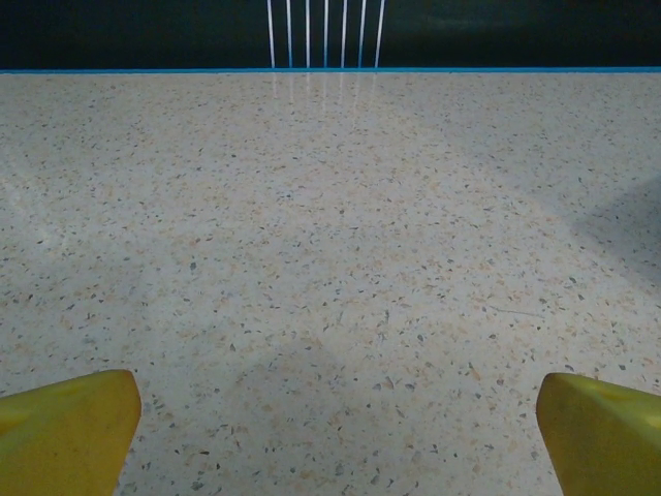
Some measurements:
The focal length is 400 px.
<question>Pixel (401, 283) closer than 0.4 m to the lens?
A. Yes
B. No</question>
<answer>A</answer>
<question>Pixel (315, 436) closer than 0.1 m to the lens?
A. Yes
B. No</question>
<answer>B</answer>
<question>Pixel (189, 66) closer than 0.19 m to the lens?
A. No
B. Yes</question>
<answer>A</answer>
